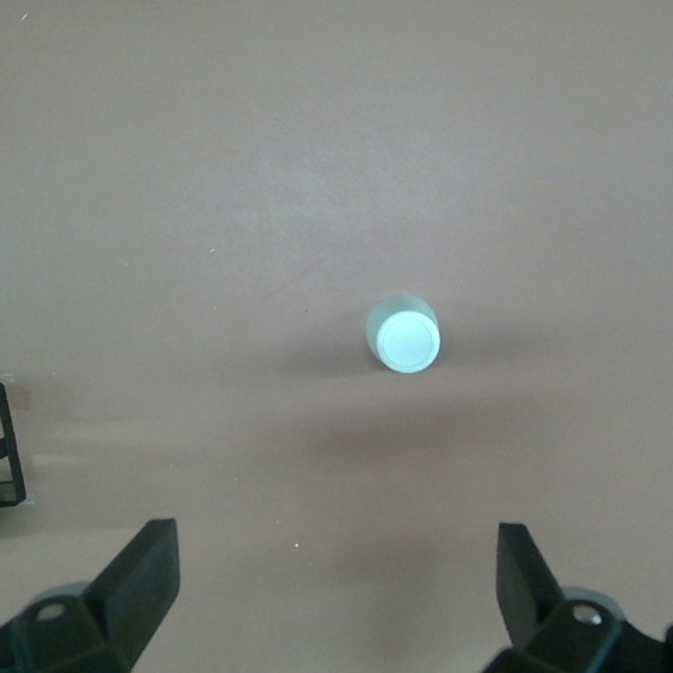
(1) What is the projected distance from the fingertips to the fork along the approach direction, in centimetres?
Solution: no fork in this image
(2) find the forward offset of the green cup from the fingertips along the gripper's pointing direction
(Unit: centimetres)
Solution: 31.9 cm
